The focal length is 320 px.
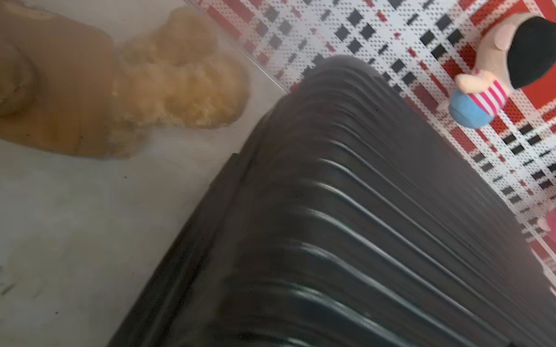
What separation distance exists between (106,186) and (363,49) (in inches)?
17.51

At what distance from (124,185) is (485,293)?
1.114 feet

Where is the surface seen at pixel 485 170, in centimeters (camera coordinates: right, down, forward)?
(44.4, -0.7, 60.1)

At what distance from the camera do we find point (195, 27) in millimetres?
384

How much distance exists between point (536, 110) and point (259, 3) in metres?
0.536

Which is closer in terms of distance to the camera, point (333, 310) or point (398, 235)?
point (333, 310)

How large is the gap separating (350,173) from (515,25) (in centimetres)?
37.4

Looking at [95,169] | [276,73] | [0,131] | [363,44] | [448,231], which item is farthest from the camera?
[276,73]

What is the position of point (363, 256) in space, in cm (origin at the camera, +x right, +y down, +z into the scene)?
(4.6, 4.1, 16.1)

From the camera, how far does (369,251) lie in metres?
0.165

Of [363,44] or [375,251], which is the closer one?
[375,251]

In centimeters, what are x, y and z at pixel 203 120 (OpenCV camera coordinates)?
(-6.7, -4.8, 33.1)

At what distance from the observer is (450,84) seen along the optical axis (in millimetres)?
534

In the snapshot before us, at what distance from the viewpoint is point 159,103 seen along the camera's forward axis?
1.025 feet

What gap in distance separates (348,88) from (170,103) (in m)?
0.162

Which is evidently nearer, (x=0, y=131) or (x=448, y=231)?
(x=448, y=231)

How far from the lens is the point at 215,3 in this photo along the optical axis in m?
0.618

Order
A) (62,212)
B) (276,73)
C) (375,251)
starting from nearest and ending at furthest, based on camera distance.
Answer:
1. (375,251)
2. (62,212)
3. (276,73)

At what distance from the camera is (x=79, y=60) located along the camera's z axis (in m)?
0.284

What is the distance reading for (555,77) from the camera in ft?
1.487

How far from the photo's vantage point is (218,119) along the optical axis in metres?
0.333

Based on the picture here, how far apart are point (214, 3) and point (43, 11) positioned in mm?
378

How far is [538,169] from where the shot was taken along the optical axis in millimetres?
552
